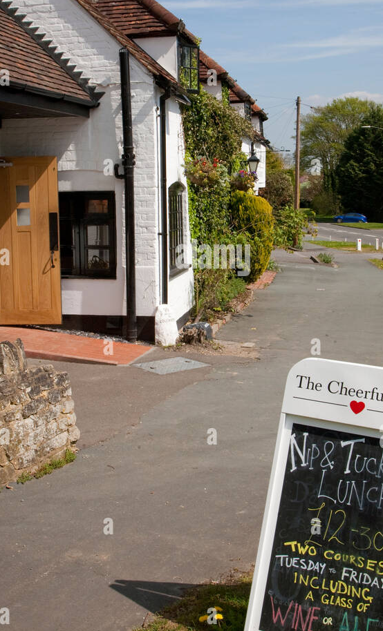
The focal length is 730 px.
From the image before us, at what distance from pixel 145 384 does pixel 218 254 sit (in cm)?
636

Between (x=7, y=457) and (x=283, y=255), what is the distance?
24.9 metres

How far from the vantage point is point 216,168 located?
13.9m

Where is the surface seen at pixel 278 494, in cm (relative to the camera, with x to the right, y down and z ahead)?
(44, 91, 371)

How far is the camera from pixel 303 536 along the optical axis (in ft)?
11.9

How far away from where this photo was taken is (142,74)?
11.1 m

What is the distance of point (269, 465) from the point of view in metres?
6.62

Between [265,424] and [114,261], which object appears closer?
[265,424]

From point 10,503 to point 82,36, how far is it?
8.17 metres

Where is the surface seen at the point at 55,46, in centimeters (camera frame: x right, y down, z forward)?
(-216, -428, 1151)

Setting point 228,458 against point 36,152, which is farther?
point 36,152

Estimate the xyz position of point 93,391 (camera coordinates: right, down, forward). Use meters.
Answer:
(-1.19, 0.93, 8.98)

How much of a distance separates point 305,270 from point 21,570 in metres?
19.6

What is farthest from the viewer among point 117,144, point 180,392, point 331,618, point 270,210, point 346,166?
point 346,166

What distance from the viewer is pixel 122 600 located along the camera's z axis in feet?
14.0

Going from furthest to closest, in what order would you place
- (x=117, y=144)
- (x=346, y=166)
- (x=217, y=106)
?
(x=346, y=166), (x=217, y=106), (x=117, y=144)

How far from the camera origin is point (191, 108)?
13387 mm

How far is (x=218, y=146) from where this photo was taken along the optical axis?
596 inches

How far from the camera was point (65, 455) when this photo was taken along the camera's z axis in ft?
21.9

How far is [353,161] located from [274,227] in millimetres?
49787

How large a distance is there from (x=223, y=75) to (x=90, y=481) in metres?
15.3

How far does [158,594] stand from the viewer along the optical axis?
14.2 ft
